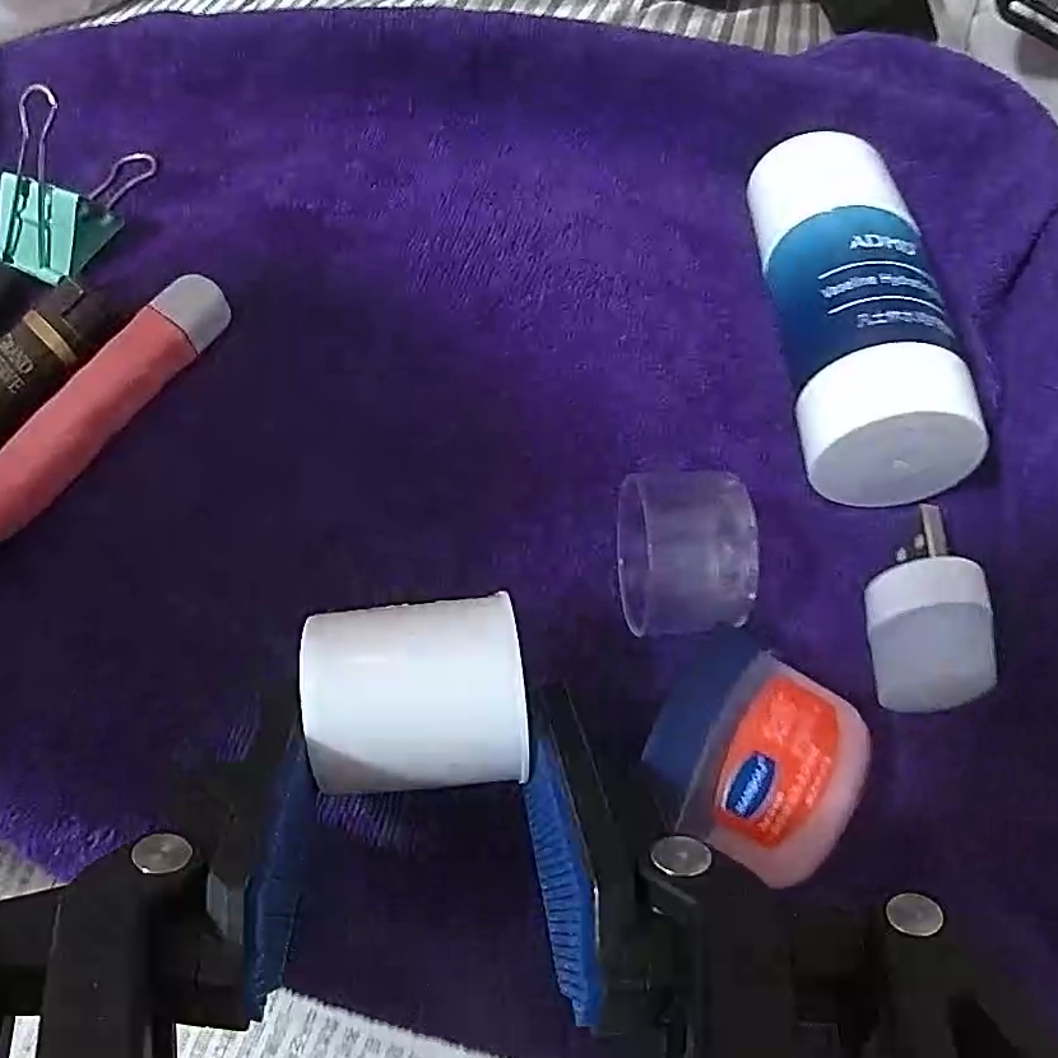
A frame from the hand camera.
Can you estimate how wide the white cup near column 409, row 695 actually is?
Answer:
31 mm
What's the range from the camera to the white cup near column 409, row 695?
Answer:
106 mm
